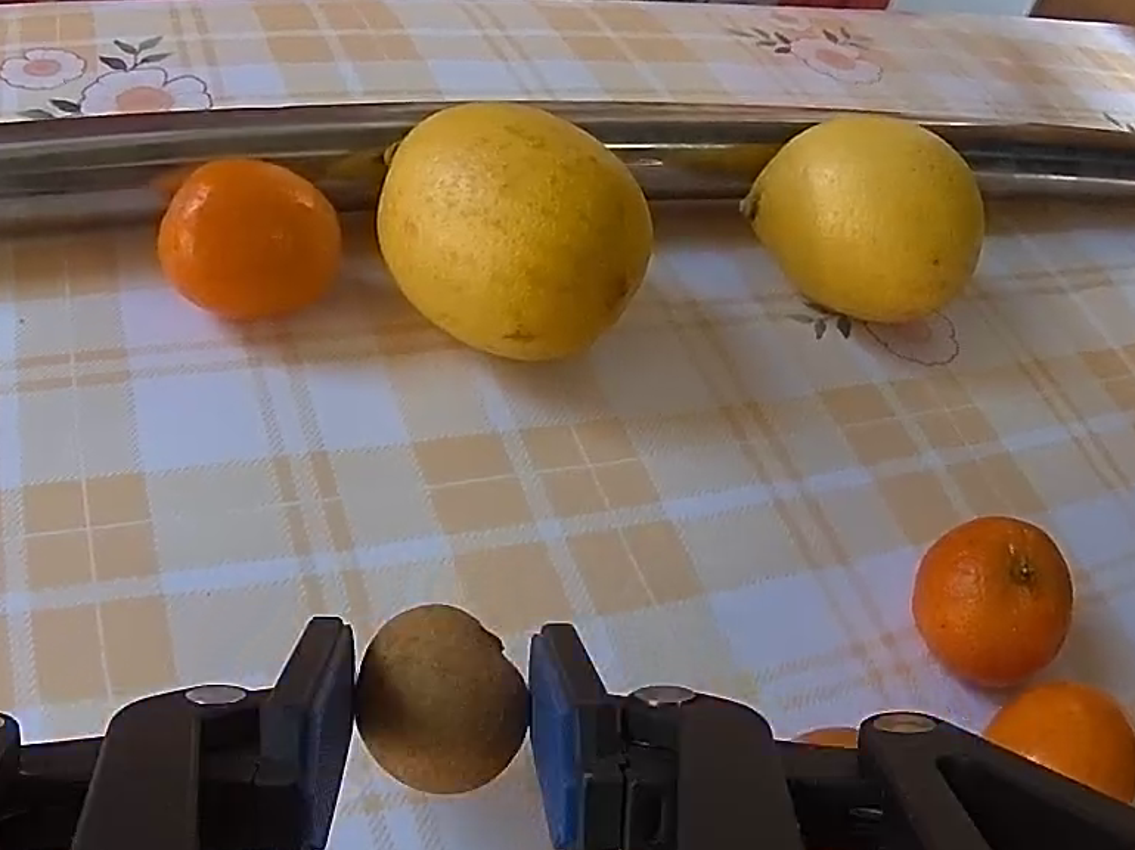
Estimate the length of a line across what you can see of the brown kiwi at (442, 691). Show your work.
Real size ≈ 2.5 cm
Edge pixels: (442, 605), (442, 796)
Size in the image = 796 - 605 = 191 px
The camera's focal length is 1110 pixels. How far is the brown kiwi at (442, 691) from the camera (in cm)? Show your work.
Distance from the camera = focal length × real size / size in the image = 1110 × 2.5 / 191 = 14.5 cm
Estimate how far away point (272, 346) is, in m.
0.24
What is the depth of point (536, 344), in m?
0.23
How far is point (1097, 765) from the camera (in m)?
0.16
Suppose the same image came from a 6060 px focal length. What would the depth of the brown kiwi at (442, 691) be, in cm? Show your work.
Distance from the camera = focal length × real size / size in the image = 6060 × 2.5 / 191 = 79.3 cm
